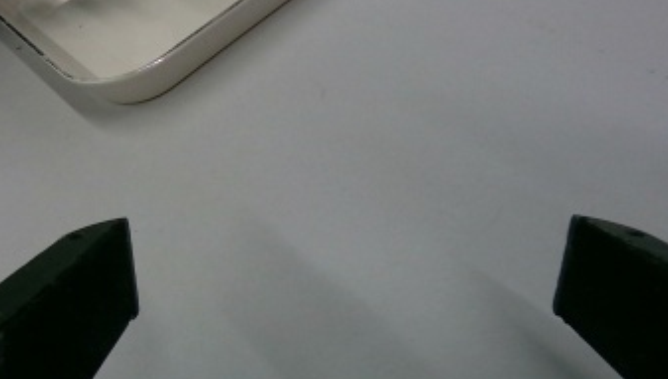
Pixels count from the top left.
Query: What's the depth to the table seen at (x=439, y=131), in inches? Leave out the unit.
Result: 5.9
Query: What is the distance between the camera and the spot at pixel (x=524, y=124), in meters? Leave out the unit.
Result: 0.147
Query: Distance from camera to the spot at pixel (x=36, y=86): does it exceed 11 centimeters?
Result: yep
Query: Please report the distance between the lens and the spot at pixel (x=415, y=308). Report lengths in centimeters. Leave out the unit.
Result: 11.5
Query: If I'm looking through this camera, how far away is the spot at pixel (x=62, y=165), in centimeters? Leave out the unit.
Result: 15.9
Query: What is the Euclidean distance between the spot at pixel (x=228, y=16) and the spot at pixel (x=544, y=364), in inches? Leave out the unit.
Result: 6.3
